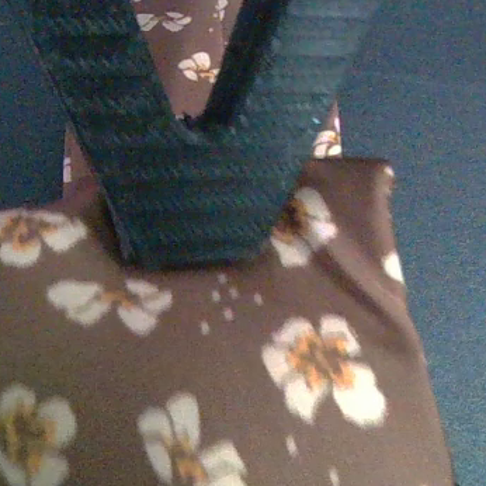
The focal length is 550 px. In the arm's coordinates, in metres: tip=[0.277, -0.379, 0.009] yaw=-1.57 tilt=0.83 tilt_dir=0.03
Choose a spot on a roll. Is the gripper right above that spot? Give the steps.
Roll: at (190, 399)
Spot straight below the gripper: (211, 439)
Offset right in the picture ~ 0.000 m
Offset up in the picture ~ 0.001 m
Picture right, in the arm's axes = (cos(yaw), sin(yaw)) = (cos(-1.57), sin(-1.57)) = (0.001, -1.000)
Picture up, in the arm's axes = (-sin(yaw), cos(yaw)) = (1.000, 0.001)
Move = offset right * picture right + offset up * picture up = 0.000 * (0.001, -1.000) + 0.001 * (1.000, 0.001) = (0.001, 0.000) m
Target = tip + move = (0.277, -0.379) + (0.001, 0.000) = (0.278, -0.379) m
Length of the move = sqrt(0.001**2 + 0.000**2) = 0.001 m
Lined up (within 0.02 m)? 0.001 < 0.02, so yes
